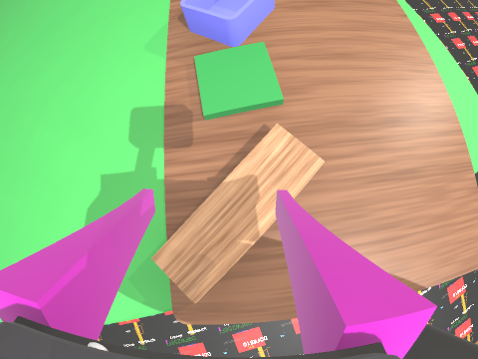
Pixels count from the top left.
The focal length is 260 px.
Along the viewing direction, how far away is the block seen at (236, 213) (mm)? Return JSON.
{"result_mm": 193}
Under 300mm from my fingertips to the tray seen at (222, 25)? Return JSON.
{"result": true}
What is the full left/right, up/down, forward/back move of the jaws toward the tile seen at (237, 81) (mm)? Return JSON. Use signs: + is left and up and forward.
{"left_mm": -14, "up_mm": 71, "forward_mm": 122}
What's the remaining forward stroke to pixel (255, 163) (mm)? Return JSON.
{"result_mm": 57}
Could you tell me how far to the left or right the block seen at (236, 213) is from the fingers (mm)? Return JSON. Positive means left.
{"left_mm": -13}
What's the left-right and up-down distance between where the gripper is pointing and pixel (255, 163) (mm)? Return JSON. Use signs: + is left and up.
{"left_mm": -28, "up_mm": 7}
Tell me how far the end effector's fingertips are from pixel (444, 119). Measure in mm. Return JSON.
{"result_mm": 267}
